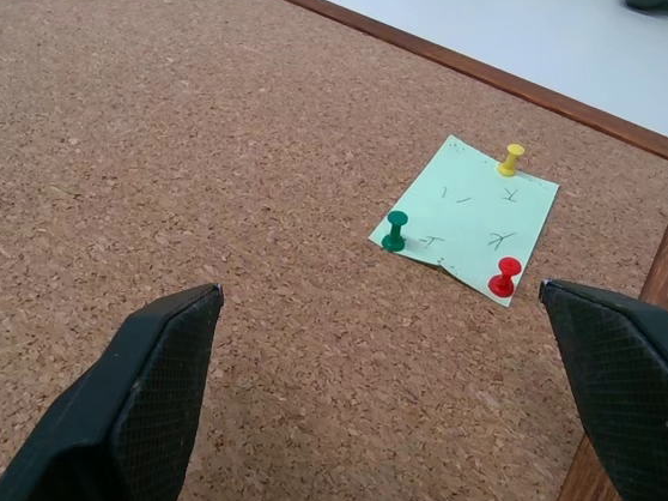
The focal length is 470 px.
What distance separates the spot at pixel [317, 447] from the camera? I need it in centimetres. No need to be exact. 11 centimetres.
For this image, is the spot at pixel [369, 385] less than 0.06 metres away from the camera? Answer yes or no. No.
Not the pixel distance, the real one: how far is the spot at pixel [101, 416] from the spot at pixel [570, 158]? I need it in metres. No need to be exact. 0.21 metres.
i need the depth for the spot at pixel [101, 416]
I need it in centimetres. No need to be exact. 6 centimetres.
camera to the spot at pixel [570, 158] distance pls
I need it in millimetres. 211 millimetres.
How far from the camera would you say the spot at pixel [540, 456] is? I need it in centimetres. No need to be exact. 11 centimetres.
